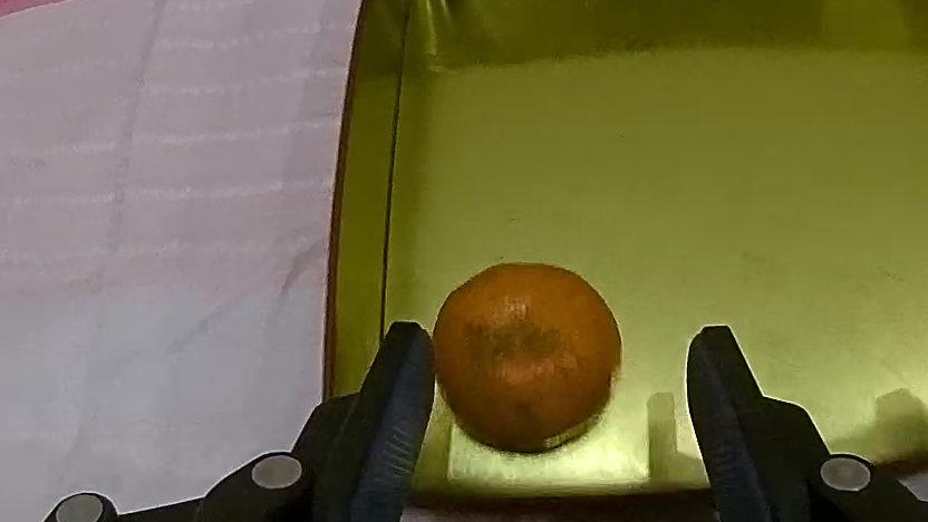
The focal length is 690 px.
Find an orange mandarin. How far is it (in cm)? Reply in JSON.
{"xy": [527, 355], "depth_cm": 13.5}
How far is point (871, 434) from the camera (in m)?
0.15
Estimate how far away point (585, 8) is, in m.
0.23
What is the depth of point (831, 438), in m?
0.15
